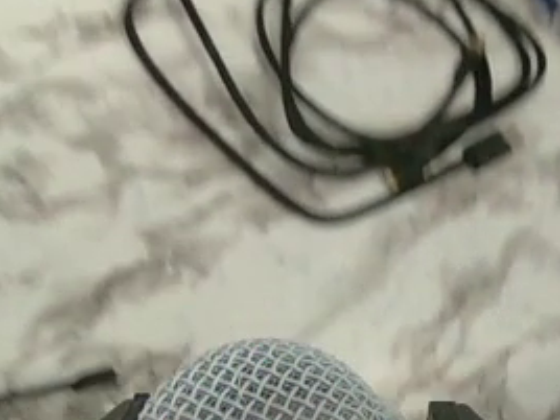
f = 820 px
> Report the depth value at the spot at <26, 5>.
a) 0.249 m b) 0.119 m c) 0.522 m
c
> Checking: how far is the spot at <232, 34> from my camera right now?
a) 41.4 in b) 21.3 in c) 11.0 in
b
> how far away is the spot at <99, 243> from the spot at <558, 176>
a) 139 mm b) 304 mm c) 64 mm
b
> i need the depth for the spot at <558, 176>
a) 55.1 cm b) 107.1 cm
a
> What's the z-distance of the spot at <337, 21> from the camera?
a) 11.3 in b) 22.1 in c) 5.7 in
b
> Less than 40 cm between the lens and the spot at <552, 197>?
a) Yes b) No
b
